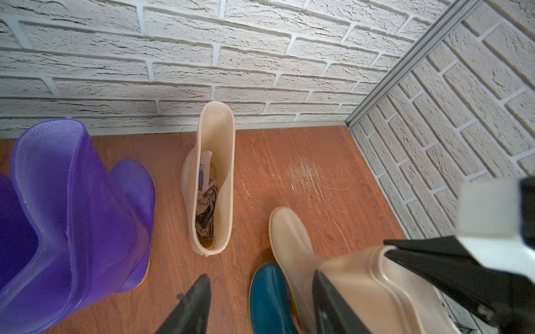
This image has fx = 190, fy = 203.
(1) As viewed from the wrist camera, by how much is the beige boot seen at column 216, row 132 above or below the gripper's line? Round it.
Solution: up by 2 cm
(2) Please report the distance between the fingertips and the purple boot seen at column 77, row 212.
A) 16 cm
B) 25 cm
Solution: A) 16 cm
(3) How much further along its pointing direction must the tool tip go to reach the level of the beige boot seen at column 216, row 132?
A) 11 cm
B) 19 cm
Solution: B) 19 cm
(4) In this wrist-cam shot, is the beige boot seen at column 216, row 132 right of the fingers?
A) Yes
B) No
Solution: B) No
